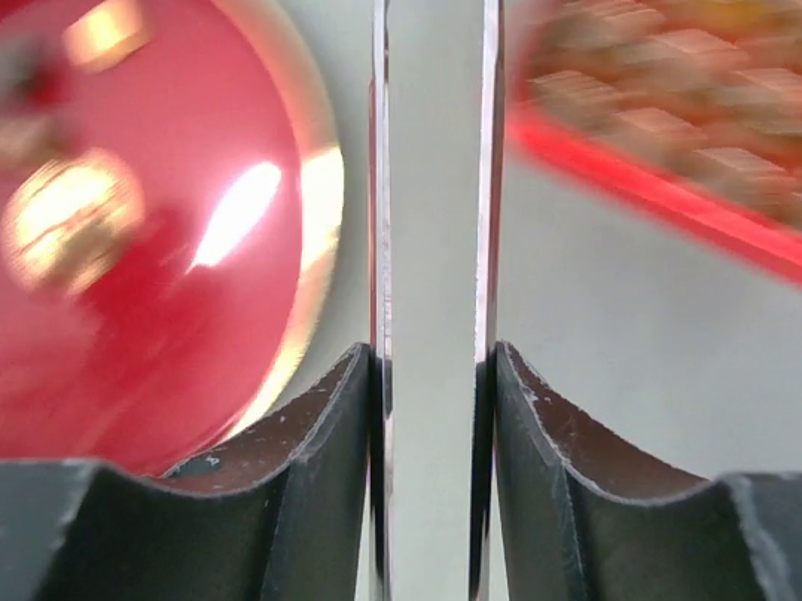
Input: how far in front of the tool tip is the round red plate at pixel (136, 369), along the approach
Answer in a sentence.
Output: Along the tool axis, the round red plate at pixel (136, 369) sits beyond the tool tip by 3.1 in.
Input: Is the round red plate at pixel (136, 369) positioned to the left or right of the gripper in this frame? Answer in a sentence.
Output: With respect to the fingers, the round red plate at pixel (136, 369) is located on the left.
